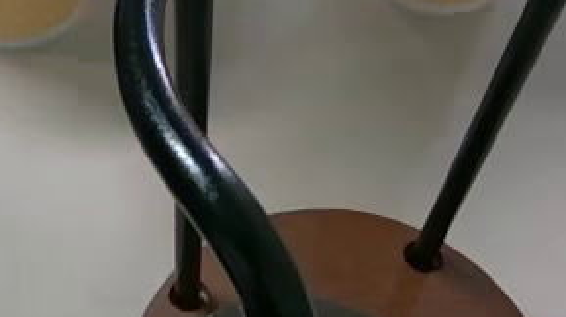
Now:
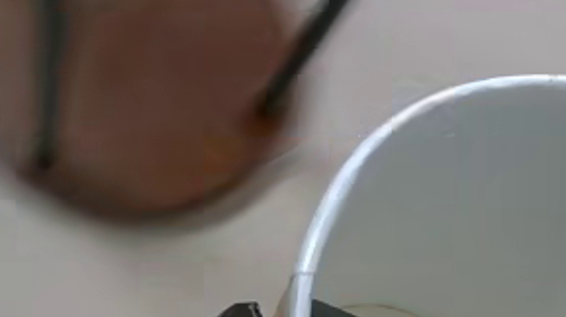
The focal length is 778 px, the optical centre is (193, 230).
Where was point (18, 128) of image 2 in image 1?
out of view
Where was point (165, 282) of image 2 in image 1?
out of view
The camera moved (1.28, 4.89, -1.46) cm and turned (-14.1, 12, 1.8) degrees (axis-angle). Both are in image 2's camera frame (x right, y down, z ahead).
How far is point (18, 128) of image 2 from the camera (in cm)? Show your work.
Match in image 1: out of view, so can't triangulate
Depth ≈ 21.4 cm
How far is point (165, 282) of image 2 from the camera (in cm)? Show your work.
Match in image 1: out of view, so can't triangulate
Depth ≈ 21.7 cm
